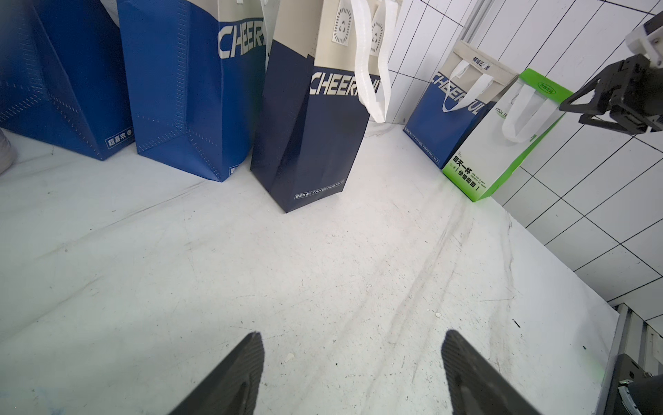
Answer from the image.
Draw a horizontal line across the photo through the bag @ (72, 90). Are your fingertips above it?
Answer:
nope
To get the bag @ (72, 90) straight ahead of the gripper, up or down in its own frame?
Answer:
up
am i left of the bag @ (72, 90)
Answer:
nope
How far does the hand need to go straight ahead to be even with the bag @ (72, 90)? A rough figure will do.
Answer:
8in
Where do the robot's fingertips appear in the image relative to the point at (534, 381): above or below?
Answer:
above
